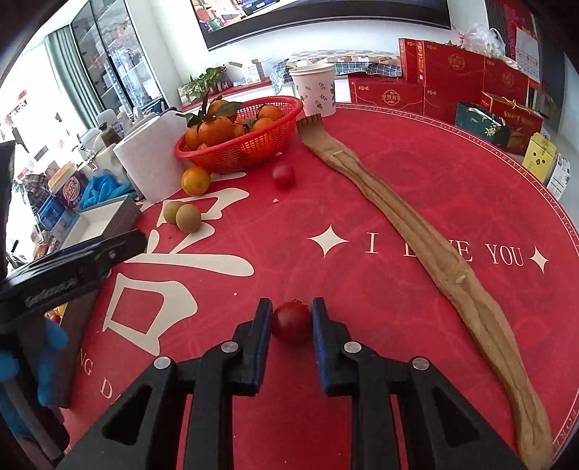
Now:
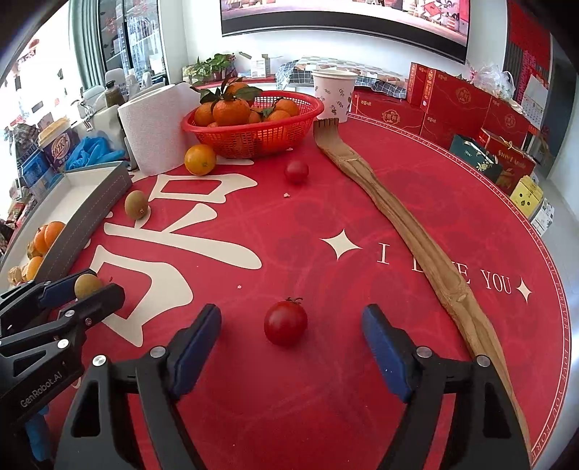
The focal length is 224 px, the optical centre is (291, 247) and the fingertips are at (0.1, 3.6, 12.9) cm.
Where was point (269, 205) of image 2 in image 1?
[260, 213]
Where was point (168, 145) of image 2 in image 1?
[167, 172]
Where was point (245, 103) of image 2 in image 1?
[226, 119]
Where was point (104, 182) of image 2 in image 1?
[115, 216]
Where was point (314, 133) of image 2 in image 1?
[299, 133]
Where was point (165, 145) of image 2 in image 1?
[164, 172]
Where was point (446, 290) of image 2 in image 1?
[441, 273]
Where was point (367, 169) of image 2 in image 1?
[354, 159]
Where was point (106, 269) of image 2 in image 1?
[126, 293]
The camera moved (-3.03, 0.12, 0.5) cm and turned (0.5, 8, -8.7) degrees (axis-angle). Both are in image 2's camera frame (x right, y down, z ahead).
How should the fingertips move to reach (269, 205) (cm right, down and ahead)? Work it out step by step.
In image 1: (260, 213)
Lens distortion: small
With the camera's turn undone = (260, 213) rotated by (-0.5, -8, 8.7) degrees = (233, 207)
Shift in x = 233 - 269 = -36 px
Pixels from centre = 233 - 291 = -58 px
Depth = (focal length * move right - pixels from centre * move ahead) / shift = (224 * (-3.03) - (-58) * 0.5) / (-36) = (-678.72 - (-29)) / (-36) = -649.72 / (-36) = 18.0 cm
Right of the camera ≈ -1.9 cm
Down from the camera ≈ -3.5 cm
From the fingertips = (right, down, depth) - fingertips = (-1.9, -3.5, 18.0) - (0.1, 3.6, 12.9) = (-2.0, -7.1, 5.1) cm
Between the fingers? no
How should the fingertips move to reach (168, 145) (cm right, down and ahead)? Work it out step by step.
In image 1: (167, 172)
Lens distortion: too large to triangulate
Depth by eye ≈ 21.0 cm
Right of the camera ≈ -14.2 cm
Down from the camera ≈ -11.8 cm
From the fingertips = (right, down, depth) - fingertips = (-14.2, -11.8, 21.0) - (0.1, 3.6, 12.9) = (-14.3, -15.4, 8.1) cm
Between the fingers? no
